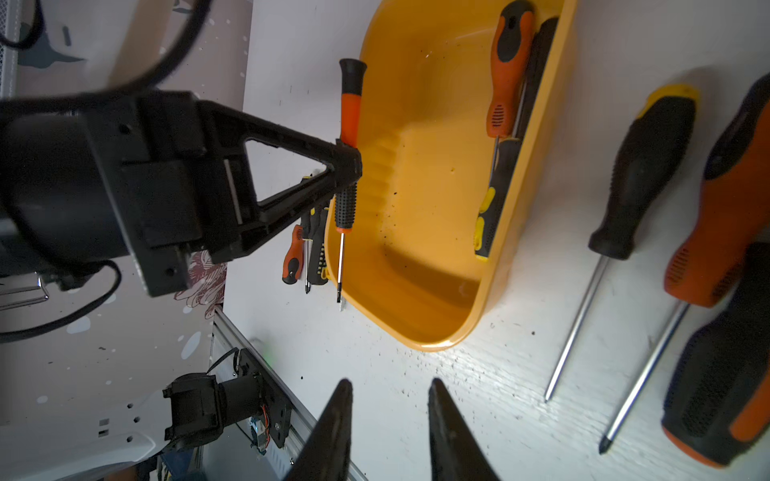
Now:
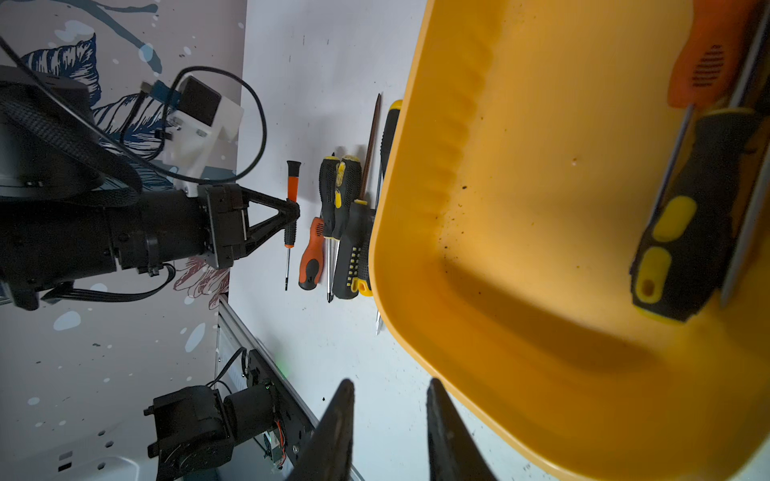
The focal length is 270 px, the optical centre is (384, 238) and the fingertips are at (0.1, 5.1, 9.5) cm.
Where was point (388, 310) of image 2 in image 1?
[346, 285]
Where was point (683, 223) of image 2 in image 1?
[490, 201]
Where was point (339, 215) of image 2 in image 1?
[313, 221]
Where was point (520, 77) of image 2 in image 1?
[425, 120]
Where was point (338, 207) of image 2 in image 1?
[312, 214]
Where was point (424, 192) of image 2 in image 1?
[368, 197]
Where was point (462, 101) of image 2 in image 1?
[391, 135]
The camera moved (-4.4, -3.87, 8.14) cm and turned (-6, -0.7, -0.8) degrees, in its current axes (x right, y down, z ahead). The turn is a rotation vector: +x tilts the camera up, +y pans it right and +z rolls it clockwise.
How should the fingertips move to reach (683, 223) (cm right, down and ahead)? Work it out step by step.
Match in image 1: (490, 201)
Lens distortion: small
With the camera's turn undone = (490, 201) rotated by (6, 0.7, 0.8) degrees = (497, 173)
Parallax in x = 497 - 683 = -186 px
Pixels from centre = 497 - 384 = 113 px
Depth = (focal length * move right - pixels from centre * move ahead) / parallax = (270 * (-4.4) - 113 * 8.14) / (-186) = (-1188 - 919.82) / (-186) = -2107.82 / (-186) = 11.3 cm
Right of the camera = (x - centre x) * depth / focal length = (683 - 384) * 11.3 / 270 = 12.5 cm
Down from the camera = (y - centre y) * depth / focal length = (223 - 238) * 11.3 / 270 = -0.6 cm
From the fingertips = (right, down, depth) - fingertips = (12.5, -0.6, 11.3) - (0.1, 5.1, 9.5) = (12.4, -5.7, 1.8) cm
Between the fingers? no
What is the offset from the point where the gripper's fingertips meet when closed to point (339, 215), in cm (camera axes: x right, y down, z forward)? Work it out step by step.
Match in image 1: (313, 221)
Lens distortion: small
With the camera's turn undone = (313, 221) rotated by (6, 0.7, 0.8) degrees = (316, 191)
Parallax in y = 191 - 215 = -24 px
Pixels from centre = 191 - 238 = -47 px
Depth = (focal length * move down - pixels from centre * move ahead) / parallax = (270 * (-3.87) - (-47) * 8.14) / (-24) = (-1044.9 - (-382.58)) / (-24) = -662.32 / (-24) = 27.6 cm
Right of the camera = (x - centre x) * depth / focal length = (339 - 384) * 27.6 / 270 = -4.6 cm
Down from the camera = (y - centre y) * depth / focal length = (215 - 238) * 27.6 / 270 = -2.4 cm
From the fingertips = (right, down, depth) - fingertips = (-4.6, -2.4, 27.6) - (0.1, 5.1, 9.5) = (-4.7, -7.5, 18.1) cm
Between the fingers? no
